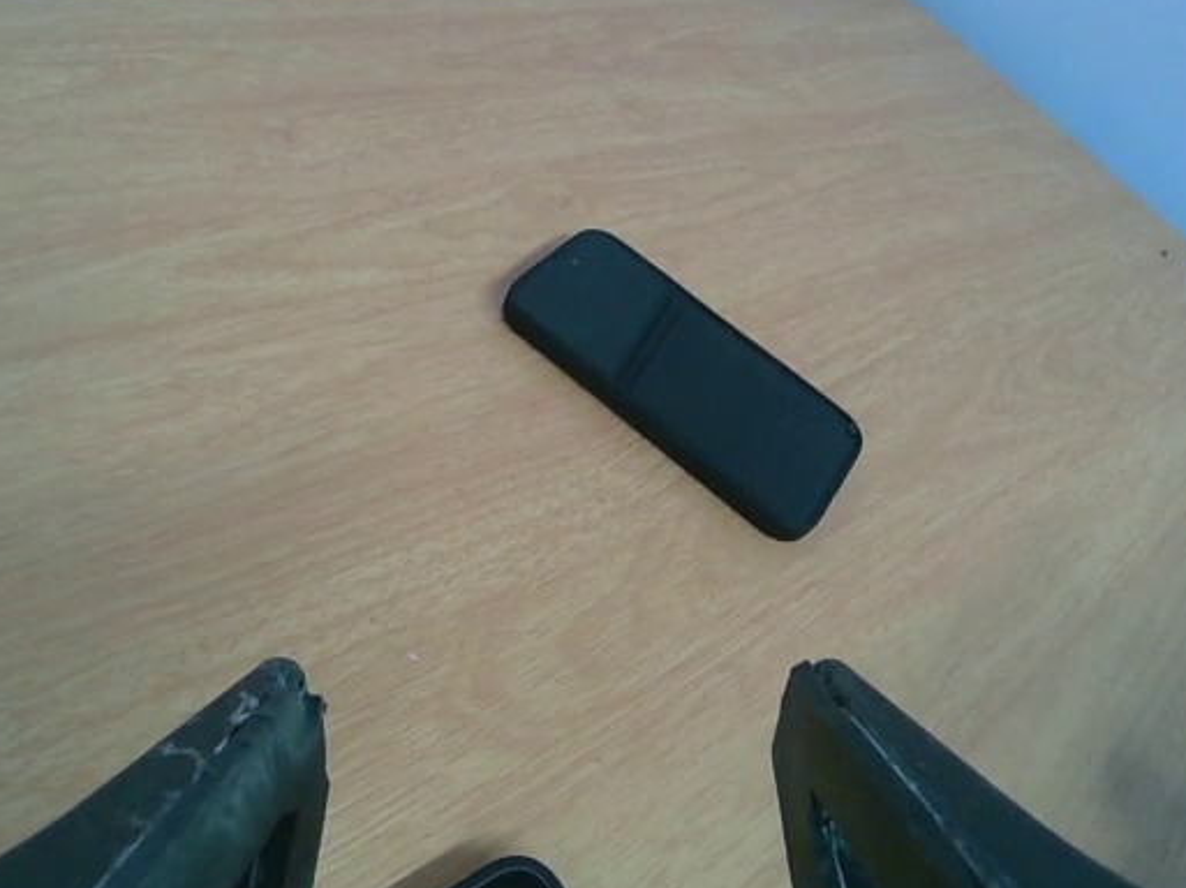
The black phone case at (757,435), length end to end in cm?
15.3
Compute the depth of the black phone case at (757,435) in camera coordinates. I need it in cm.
36.4
